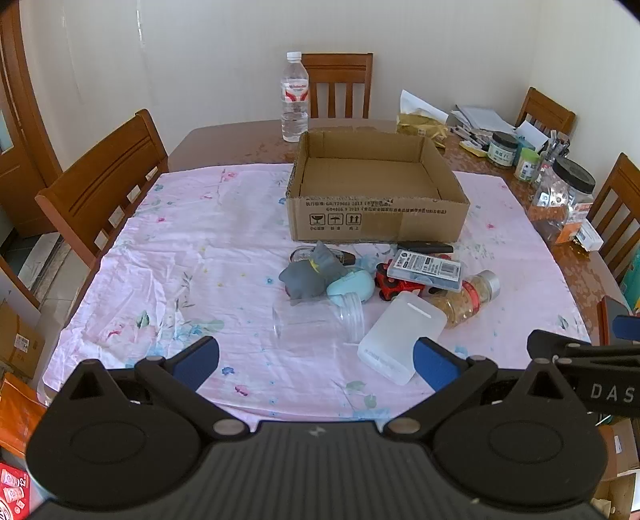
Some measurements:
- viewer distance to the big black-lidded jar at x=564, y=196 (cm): 38
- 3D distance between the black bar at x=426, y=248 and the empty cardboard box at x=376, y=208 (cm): 8
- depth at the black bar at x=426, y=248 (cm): 37
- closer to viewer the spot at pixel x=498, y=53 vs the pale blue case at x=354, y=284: pale blue case at x=354, y=284
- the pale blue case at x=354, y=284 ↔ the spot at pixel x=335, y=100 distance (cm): 123
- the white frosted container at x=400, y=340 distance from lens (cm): 28
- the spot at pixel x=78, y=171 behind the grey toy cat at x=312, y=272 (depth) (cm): 10
